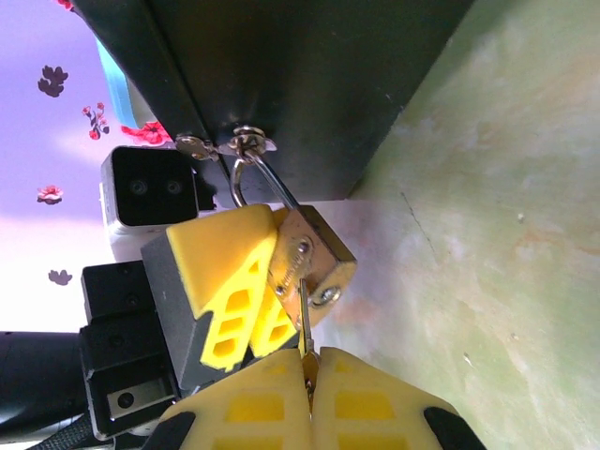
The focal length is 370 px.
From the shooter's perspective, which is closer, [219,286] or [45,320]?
[219,286]

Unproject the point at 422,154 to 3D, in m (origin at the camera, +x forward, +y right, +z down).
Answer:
(0.158, 0.052, -0.031)

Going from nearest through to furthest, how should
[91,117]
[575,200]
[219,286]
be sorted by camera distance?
1. [575,200]
2. [219,286]
3. [91,117]

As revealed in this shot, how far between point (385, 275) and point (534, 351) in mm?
97

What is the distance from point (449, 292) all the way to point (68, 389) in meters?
0.195

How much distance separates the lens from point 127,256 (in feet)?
0.616

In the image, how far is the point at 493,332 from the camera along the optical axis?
117mm

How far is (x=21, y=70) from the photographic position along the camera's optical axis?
2.161ft

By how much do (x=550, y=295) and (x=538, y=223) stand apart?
19 millimetres

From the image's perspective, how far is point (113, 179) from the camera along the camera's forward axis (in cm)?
17.4

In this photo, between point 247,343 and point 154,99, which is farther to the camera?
point 247,343

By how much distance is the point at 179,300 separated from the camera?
0.122m

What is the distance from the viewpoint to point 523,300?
0.105 metres

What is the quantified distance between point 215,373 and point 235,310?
3.2 cm

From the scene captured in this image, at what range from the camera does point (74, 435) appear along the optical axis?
7.59 inches

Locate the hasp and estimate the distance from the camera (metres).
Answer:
(248,142), 0.133 metres

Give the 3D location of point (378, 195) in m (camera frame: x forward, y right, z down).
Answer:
(0.204, 0.042, -0.017)

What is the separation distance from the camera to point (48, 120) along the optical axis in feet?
2.224

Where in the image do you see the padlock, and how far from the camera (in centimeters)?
[314, 258], 10.4 centimeters

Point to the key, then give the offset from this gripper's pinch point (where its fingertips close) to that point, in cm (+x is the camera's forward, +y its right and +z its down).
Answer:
(305,319), offset (0.6, -0.1, -1.1)
